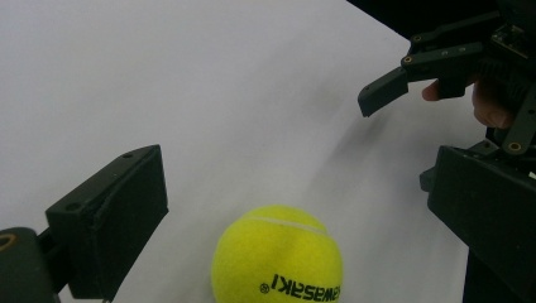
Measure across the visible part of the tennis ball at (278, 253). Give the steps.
Real size ≈ 5.9 cm
Edge pixels: (215, 253), (339, 253)
Apparent size = 339 - 215 = 124 px
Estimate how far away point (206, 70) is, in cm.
24.4
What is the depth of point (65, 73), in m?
0.204
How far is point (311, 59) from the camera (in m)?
0.291
